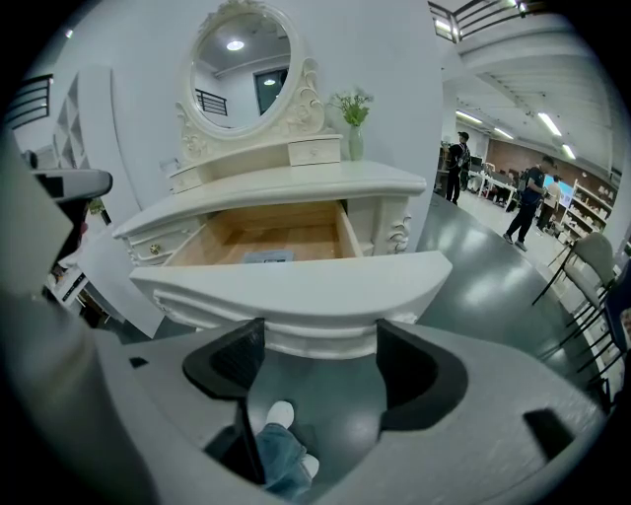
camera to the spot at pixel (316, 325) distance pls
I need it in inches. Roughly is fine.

4

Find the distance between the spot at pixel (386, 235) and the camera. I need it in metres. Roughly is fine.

0.31

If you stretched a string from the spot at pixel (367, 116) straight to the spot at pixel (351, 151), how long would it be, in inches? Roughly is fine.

7

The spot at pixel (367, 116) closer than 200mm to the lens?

nope

